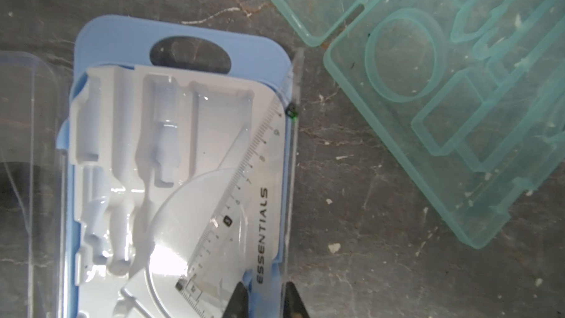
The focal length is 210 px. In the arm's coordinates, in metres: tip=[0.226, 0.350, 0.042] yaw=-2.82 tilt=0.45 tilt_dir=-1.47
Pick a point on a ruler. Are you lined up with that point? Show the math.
Ruler: pixel (245, 220)
Spot straight below the gripper: (269, 291)
Offset right in the picture ~ -0.011 m
Offset up in the picture ~ 0.027 m
Picture right, in the arm's axes = (cos(yaw), sin(yaw)) = (cos(-2.82), sin(-2.82)) = (-0.949, -0.316)
Picture up, in the arm's axes = (-sin(yaw), cos(yaw)) = (0.316, -0.949)
Move = offset right * picture right + offset up * picture up = -0.011 * (-0.949, -0.316) + 0.027 * (0.316, -0.949) = (0.019, -0.022) m
New position = tip + move = (0.226, 0.350) + (0.019, -0.022) = (0.245, 0.328) m
Distance to move = sqrt(0.019**2 + (-0.022)**2) = 0.029 m
Lined up (within 0.02 m)? 0.029 >= 0.02, so no
